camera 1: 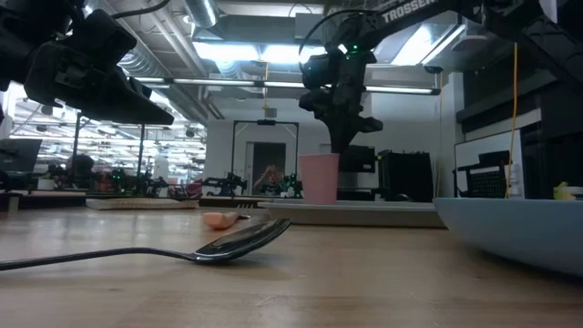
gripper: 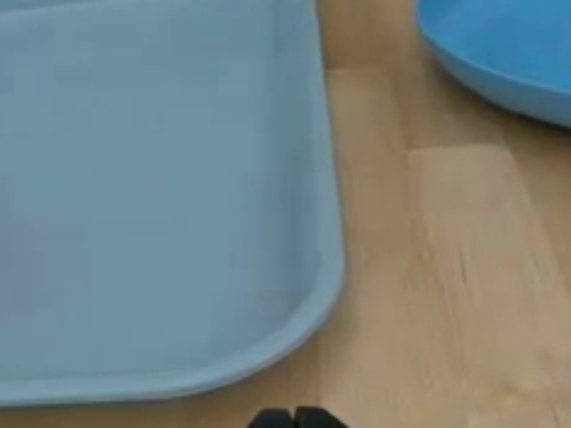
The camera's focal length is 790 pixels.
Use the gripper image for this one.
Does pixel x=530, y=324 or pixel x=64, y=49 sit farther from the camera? pixel x=64, y=49
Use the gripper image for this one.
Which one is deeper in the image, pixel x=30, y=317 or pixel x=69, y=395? pixel x=30, y=317
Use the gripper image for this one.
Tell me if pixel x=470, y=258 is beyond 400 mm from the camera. No.
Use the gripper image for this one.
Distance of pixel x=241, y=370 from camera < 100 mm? No.
